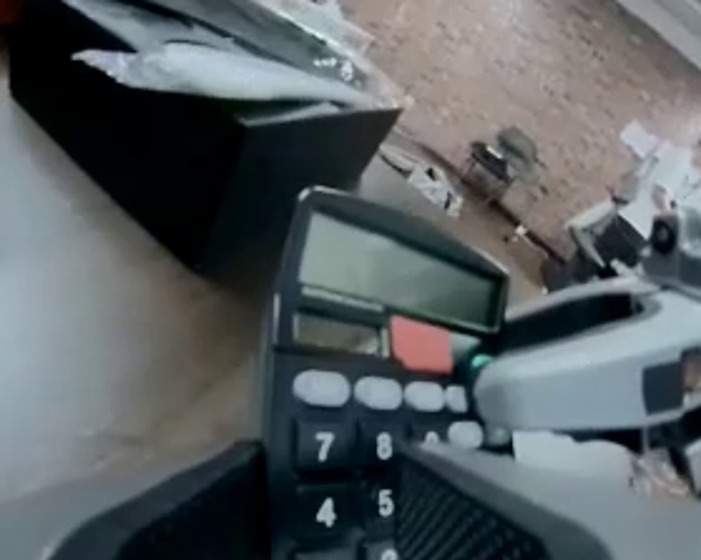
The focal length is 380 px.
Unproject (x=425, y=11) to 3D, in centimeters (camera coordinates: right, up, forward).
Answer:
(83.8, 278.7, 341.8)

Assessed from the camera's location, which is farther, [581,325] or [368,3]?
[368,3]

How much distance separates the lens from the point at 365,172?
46.5 cm

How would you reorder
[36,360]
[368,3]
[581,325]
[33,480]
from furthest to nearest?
[368,3]
[581,325]
[36,360]
[33,480]

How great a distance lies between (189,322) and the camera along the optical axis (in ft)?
0.595

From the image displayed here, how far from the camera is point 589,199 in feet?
11.280

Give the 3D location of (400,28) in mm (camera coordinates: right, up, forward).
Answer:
(583, 2678, 3586)

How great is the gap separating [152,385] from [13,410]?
0.058 metres

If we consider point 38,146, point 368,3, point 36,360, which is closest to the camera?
point 36,360

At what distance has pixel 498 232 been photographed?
3550 mm

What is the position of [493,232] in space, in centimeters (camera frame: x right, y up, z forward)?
(135.0, 44.2, 346.0)

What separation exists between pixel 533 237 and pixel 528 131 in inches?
42.36

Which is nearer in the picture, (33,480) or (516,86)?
(33,480)

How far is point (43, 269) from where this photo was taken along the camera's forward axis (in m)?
0.147

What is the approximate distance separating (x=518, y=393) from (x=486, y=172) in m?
4.039

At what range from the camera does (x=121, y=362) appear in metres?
0.147

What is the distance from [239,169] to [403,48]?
4283 mm

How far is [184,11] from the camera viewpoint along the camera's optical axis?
23.7 centimetres

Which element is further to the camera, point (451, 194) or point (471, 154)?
point (471, 154)

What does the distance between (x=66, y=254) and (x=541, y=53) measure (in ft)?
13.806

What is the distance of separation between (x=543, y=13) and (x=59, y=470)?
4379 millimetres

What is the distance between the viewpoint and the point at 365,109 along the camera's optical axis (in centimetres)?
30.5

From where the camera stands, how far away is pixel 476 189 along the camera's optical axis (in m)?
3.780
